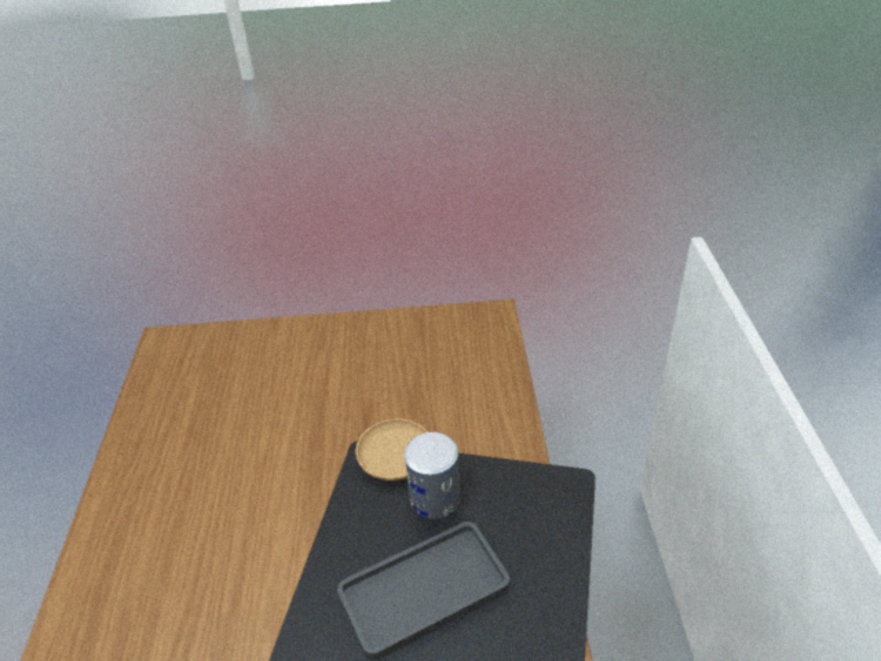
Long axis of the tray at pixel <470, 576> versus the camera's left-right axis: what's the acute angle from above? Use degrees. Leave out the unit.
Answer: 27
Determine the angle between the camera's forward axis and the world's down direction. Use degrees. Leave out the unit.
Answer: 49
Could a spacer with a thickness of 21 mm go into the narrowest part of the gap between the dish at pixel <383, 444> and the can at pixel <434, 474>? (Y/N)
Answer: N
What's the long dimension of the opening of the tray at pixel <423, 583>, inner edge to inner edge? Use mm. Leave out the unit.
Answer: 195
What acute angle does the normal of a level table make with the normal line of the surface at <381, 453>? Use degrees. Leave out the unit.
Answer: 0
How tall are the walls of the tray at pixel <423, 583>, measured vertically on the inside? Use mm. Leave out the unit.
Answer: 13
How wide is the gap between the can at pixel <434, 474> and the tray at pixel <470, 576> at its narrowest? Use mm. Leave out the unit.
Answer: 31
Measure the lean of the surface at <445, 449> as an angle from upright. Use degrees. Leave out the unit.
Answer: 89
